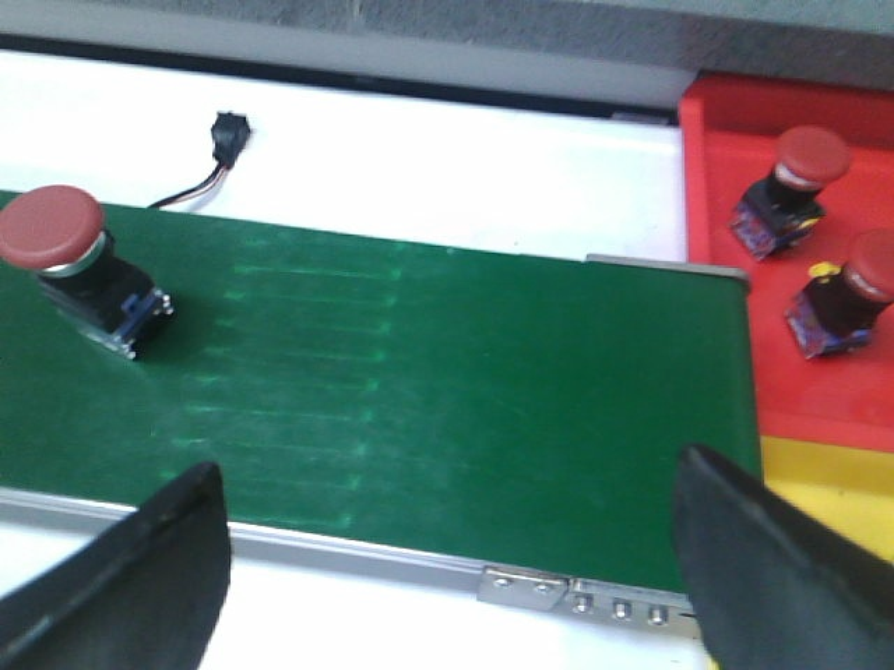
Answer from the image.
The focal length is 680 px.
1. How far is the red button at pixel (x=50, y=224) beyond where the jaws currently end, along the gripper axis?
0.150 m ahead.
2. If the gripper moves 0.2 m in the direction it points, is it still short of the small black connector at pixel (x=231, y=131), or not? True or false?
True.
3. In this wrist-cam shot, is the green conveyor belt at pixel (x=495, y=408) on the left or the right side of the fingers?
Right, that's it.
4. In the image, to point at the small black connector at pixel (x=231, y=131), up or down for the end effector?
Up.
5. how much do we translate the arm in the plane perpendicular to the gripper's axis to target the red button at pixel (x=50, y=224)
Shift it 0.144 m to the left and 0.016 m up.
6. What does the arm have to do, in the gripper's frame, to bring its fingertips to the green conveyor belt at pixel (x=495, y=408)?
In the tool frame, the offset from the fingertips to the green conveyor belt at pixel (x=495, y=408) is 0.021 m to the right, 0.070 m down and 0.167 m forward.
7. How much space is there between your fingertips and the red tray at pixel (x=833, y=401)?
Looks like 0.324 m.
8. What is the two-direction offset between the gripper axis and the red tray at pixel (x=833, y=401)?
The alignment correction needed for the red tray at pixel (x=833, y=401) in the end effector's frame is 0.207 m to the right and 0.099 m down.
